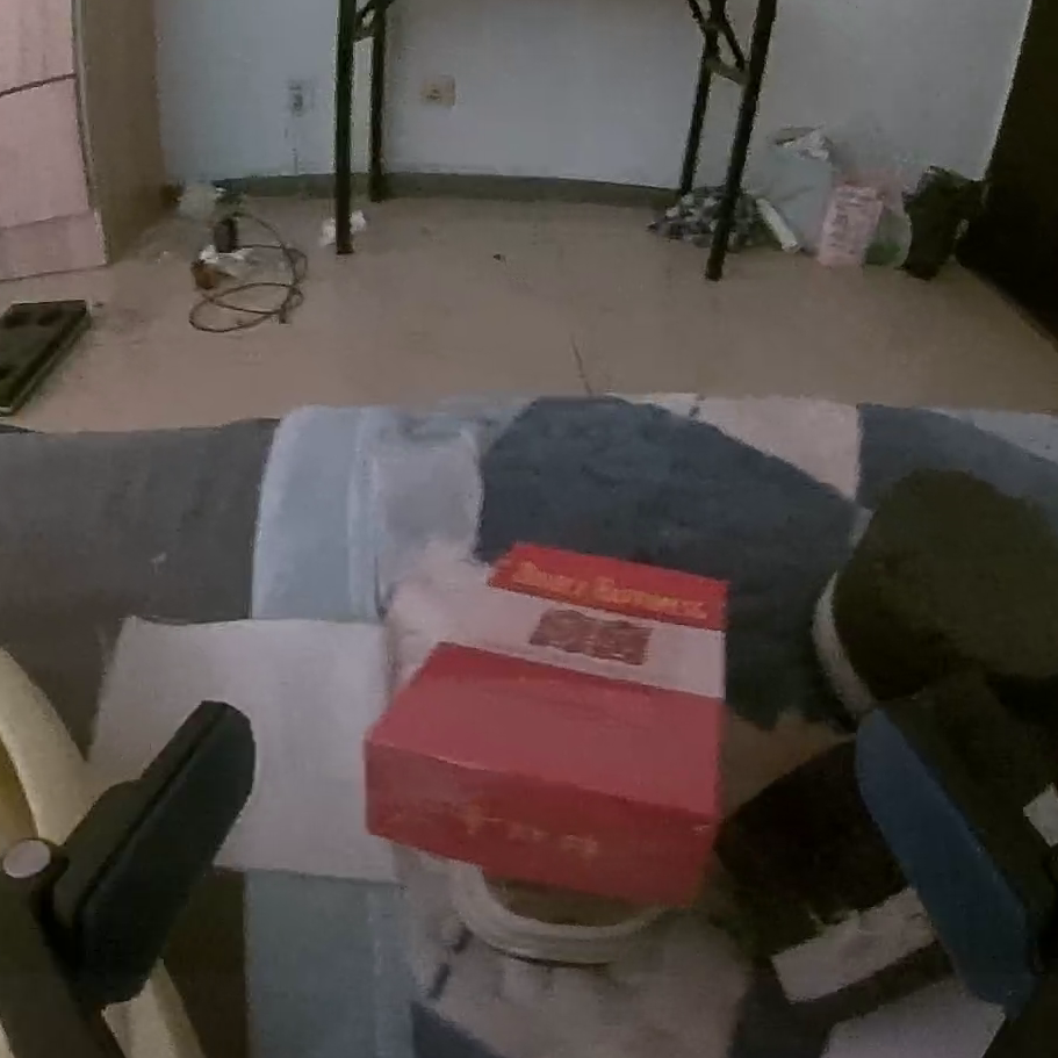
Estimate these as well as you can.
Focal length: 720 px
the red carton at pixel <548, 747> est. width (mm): 47
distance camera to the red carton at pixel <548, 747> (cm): 9
